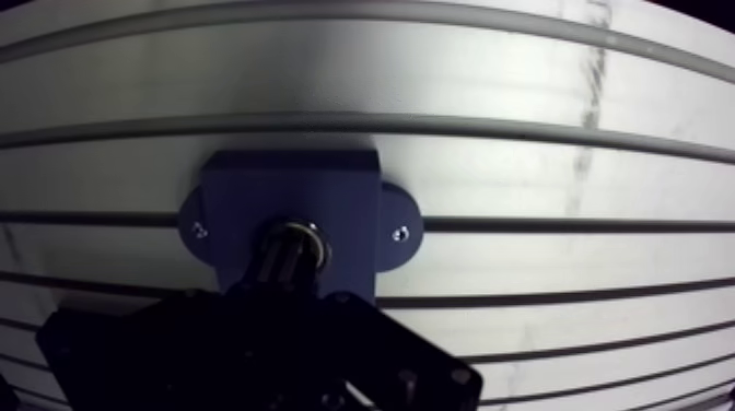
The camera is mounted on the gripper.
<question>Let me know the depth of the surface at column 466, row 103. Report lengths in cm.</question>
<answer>Roughly 17.5 centimetres from the viewpoint.</answer>
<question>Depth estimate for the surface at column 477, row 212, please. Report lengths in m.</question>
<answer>Its depth is about 0.201 metres.</answer>
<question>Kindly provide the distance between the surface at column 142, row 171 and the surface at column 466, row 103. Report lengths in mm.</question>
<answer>approx 158 millimetres</answer>
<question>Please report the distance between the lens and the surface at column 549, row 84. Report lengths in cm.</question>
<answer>Maybe 17.0 centimetres.</answer>
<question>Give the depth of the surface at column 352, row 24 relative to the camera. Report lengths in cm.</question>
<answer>The depth is 15.9 centimetres.</answer>
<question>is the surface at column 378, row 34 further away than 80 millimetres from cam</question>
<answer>Yes</answer>
